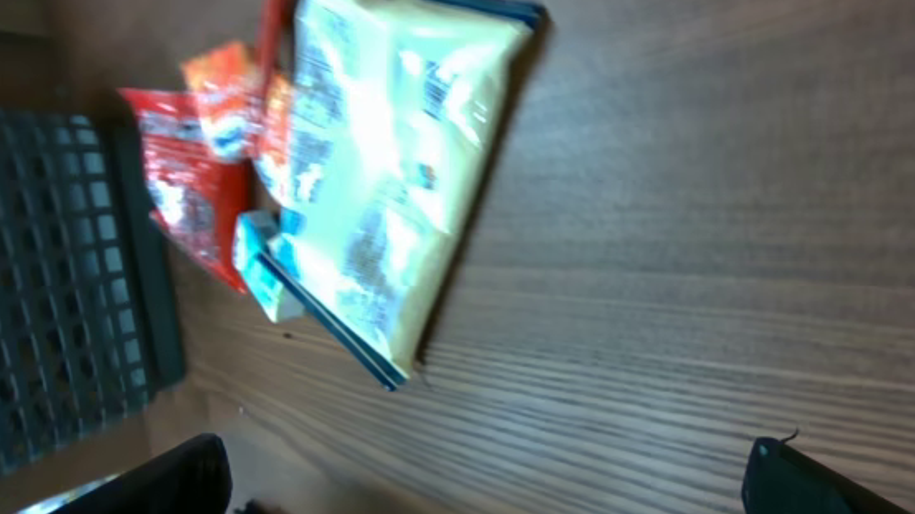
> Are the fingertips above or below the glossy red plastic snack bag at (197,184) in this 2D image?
Below
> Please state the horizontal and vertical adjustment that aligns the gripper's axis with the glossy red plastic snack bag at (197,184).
Left 22.9 cm, down 4.4 cm
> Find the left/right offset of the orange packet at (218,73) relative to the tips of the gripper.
Left 19.0 cm
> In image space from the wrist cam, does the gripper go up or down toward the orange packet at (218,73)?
Up
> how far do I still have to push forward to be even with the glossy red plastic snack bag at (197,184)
33.2 cm
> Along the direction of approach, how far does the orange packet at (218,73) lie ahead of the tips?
32.2 cm
